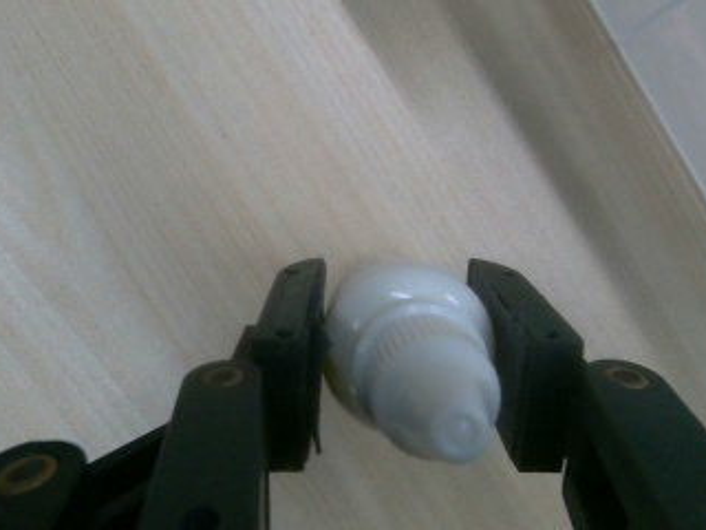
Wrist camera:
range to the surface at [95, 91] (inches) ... 4.9
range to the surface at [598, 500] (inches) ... 2.5
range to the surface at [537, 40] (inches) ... 5.1
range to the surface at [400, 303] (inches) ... 3.2
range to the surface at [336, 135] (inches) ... 5.1
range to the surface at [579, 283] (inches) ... 5.4
